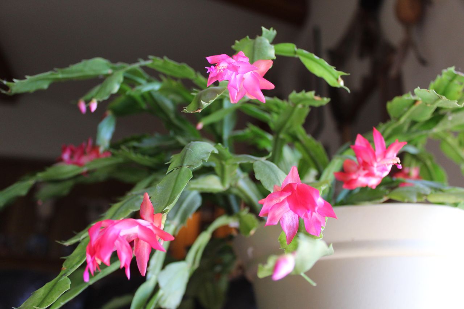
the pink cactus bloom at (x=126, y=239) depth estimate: 42.8 centimeters.
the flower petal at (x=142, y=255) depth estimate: 43.4 centimeters.
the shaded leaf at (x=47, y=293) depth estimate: 47.4 centimeters.
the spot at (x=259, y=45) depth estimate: 50.8 centimeters.
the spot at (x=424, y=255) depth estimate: 51.1 centimeters.
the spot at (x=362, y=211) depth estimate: 52.0 centimeters.
